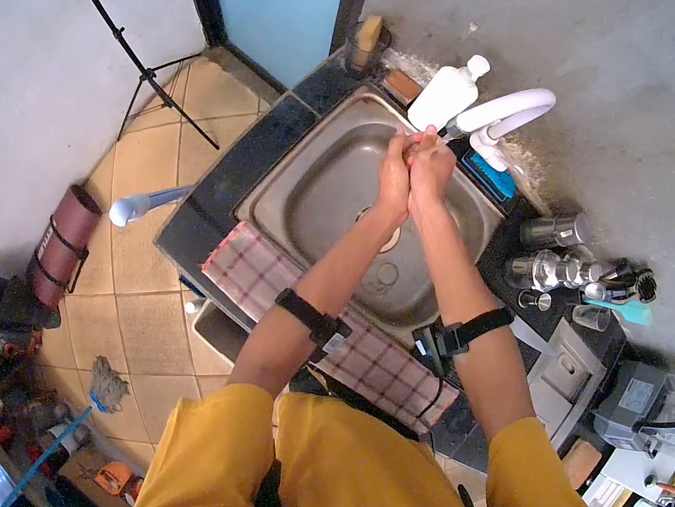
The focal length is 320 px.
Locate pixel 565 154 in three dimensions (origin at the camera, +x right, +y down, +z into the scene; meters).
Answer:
(0.406, -0.182, 0.454)

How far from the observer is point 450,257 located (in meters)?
0.367

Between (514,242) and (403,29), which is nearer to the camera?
(403,29)

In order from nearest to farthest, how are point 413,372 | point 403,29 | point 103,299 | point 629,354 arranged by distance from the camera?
point 403,29 → point 413,372 → point 629,354 → point 103,299

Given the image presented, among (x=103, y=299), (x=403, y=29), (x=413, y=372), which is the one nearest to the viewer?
(x=403, y=29)

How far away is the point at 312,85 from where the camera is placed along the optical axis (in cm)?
60.3

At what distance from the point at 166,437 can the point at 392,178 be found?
16.08 inches

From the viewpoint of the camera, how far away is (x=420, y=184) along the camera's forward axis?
0.408m

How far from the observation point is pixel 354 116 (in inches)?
24.70

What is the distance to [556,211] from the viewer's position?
1.973 ft

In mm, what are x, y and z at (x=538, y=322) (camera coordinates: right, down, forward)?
(481, 173, 658)

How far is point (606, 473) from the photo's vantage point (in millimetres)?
610

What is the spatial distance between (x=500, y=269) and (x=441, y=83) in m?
0.424

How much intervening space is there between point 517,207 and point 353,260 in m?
0.508

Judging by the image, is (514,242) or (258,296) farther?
(514,242)

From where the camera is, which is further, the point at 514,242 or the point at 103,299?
the point at 103,299

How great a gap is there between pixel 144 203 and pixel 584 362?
107.2 centimetres

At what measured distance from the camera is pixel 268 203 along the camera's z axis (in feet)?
1.979

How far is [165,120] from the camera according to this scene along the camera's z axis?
133.1 centimetres

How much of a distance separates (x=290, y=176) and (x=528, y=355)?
69.2 cm

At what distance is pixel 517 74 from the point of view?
39.8cm

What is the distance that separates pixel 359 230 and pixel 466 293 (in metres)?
0.150

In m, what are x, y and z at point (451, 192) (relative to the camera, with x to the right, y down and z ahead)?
(0.257, -0.139, 0.689)
